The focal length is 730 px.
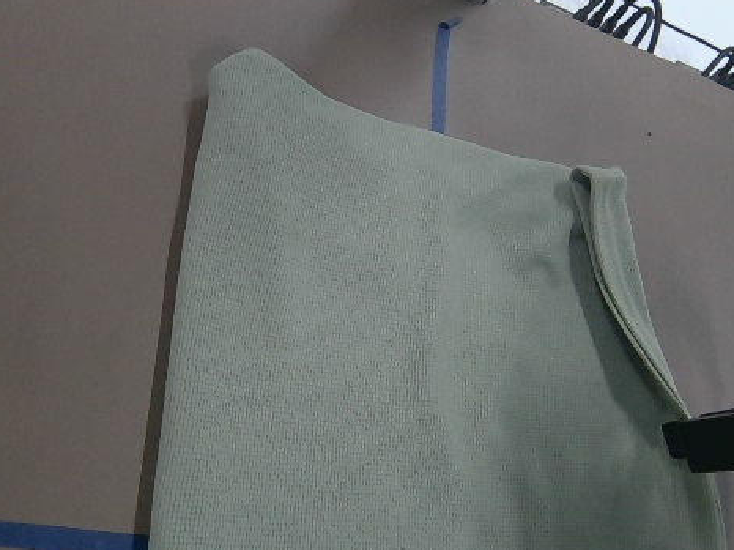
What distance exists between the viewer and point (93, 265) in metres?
0.34

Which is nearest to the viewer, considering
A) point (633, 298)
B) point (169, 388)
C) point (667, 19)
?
point (169, 388)

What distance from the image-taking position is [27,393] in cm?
30.4

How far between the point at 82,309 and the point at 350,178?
17.0 centimetres

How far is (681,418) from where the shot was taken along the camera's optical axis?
1.573 ft

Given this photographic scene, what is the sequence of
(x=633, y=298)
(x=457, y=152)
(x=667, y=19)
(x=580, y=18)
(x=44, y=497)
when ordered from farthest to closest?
(x=667, y=19), (x=580, y=18), (x=633, y=298), (x=457, y=152), (x=44, y=497)

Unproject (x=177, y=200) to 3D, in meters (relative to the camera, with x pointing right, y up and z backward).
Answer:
(-0.097, 0.038, -0.368)

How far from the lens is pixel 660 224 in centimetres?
54.4

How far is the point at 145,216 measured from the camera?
0.36 m

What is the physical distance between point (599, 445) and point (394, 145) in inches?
8.50

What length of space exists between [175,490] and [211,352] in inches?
2.64

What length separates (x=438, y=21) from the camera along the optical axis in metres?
0.50

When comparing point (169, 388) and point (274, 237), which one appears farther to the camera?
point (274, 237)

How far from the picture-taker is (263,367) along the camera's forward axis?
357mm

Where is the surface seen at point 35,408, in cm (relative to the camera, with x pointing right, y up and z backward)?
(-14.2, -5.7, -30.4)

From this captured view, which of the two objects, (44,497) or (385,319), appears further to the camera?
(385,319)

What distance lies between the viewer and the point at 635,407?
0.47 m

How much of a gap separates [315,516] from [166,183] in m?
0.18

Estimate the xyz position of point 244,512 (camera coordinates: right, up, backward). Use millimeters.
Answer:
(-56, -109, -328)

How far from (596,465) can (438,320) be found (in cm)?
12.7

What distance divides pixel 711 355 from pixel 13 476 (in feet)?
1.47

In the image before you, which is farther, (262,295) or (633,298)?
(633,298)

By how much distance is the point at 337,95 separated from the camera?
440mm
